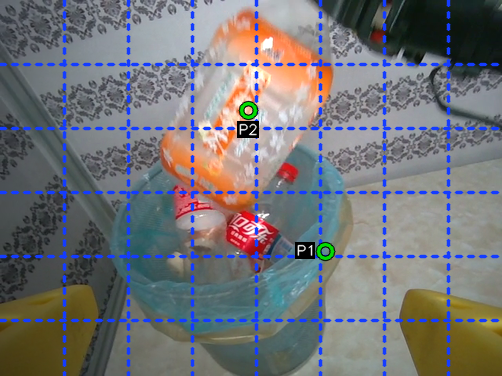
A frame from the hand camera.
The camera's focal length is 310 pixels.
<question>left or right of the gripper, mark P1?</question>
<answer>Right.</answer>
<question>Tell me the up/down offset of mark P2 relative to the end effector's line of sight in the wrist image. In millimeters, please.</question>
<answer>You need 25 mm up.</answer>
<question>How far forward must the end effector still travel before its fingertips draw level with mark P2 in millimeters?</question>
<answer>About 161 mm along the axis.</answer>
